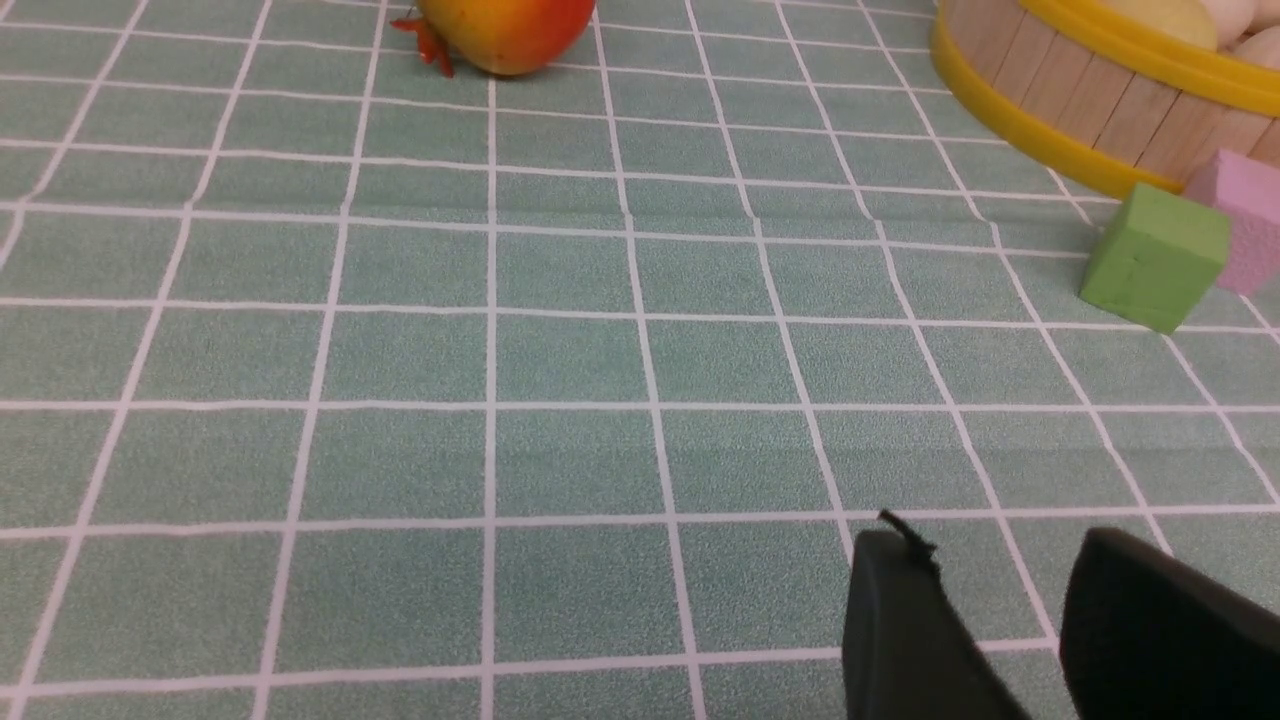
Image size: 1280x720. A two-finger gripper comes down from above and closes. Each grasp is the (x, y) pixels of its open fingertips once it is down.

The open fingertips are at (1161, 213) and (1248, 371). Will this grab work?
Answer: No

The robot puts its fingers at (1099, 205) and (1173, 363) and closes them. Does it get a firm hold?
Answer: Yes

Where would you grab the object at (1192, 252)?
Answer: [[1060, 246], [1216, 309]]

